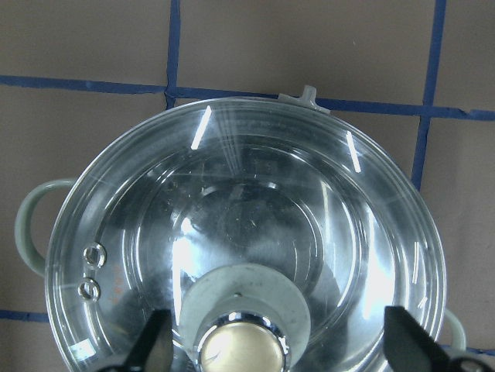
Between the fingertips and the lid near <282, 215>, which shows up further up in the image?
the lid near <282, 215>
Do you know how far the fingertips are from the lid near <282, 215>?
10.3 cm
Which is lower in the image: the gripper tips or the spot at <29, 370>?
the spot at <29, 370>
